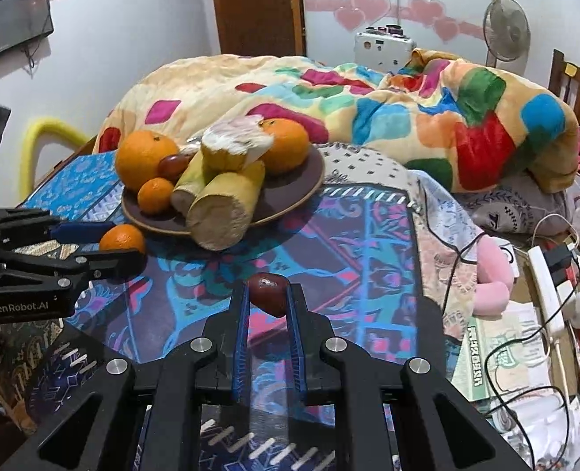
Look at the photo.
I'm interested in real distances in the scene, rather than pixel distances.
measured distance the spot at pixel (423, 263) to the spot at pixel (316, 46):
201.8 centimeters
the spot at pixel (410, 369) z-depth:
6.6 centimeters
the spot at pixel (386, 332) distance to camera:
14.1 centimeters
distance between the spot at pixel (459, 207) and the spot at pixel (410, 369):
41.6 centimeters
spatial distance the spot at pixel (229, 297) to the spot at pixel (386, 332):
9.6 centimeters
the spot at pixel (356, 113) or the spot at pixel (459, 207) in front:
The spot at pixel (459, 207)
distance from camera to the spot at pixel (229, 297):
16.4 centimeters
far object the spot at pixel (423, 263) vs the spot at pixel (316, 46):
The spot at pixel (316, 46)
